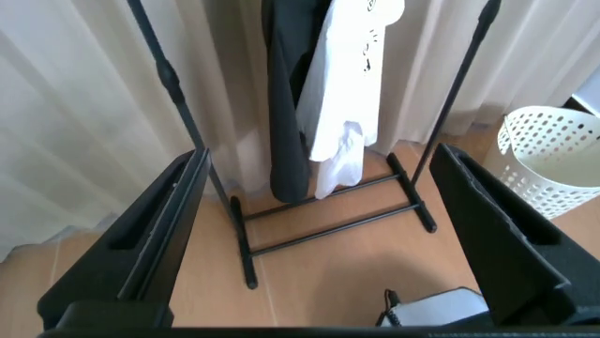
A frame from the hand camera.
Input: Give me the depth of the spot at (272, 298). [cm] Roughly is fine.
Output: The depth is 114 cm.
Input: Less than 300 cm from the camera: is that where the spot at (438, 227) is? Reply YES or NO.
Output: YES
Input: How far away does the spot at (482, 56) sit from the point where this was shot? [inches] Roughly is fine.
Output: 42 in, roughly.
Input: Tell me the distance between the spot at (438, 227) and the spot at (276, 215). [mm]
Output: approx 682 mm
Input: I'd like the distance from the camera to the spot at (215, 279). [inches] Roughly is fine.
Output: 47 in, roughly.
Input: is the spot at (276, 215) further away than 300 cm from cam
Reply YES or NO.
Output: NO
